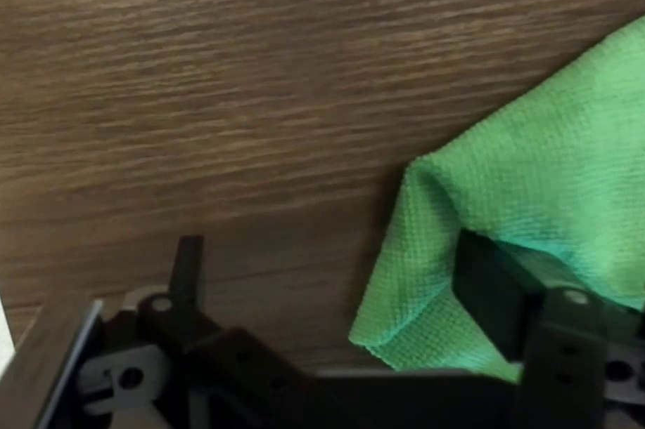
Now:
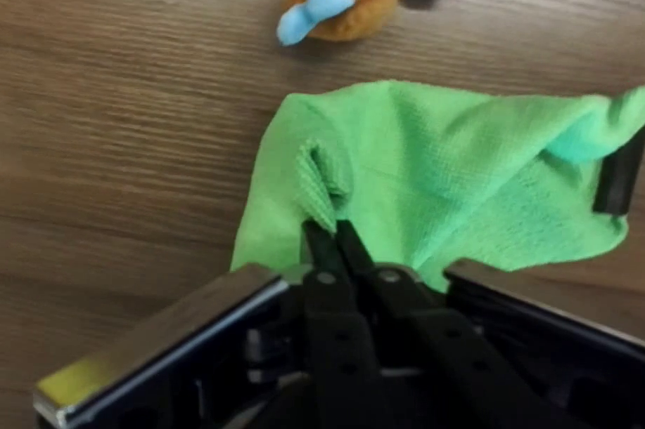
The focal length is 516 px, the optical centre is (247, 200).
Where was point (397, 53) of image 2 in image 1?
out of view
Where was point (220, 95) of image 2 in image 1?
[489, 17]
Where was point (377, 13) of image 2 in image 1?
out of view
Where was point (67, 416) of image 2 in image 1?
on the gripper
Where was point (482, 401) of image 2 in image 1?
on the gripper
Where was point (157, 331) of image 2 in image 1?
on the gripper
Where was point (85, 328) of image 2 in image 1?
hidden
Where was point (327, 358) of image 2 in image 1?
on the gripper
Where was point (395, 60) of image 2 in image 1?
out of view
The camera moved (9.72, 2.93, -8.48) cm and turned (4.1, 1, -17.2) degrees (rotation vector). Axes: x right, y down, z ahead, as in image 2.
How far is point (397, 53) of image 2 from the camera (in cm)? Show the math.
In image 1: out of view, so can't triangulate
Depth by eye ≈ 24.2 cm
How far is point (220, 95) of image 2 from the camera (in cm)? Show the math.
In image 1: (489, 17)
Lens distortion: small
Corrected for the turn = (489, 17) rotated by (-4.1, -1, 17.2) degrees = (511, 134)
Disparity in x = 511 - 220 = 291 px
Pixels from centre = 511 - 247 = 264 px
Depth = (focal length × move right - pixels from centre × move ahead) / disparity = (516 × 9.72 - 264 × (-8.48)) / 291 = (5015.52 - (-2238.72)) / 291 = 7254.24 / 291 = 24.9 cm
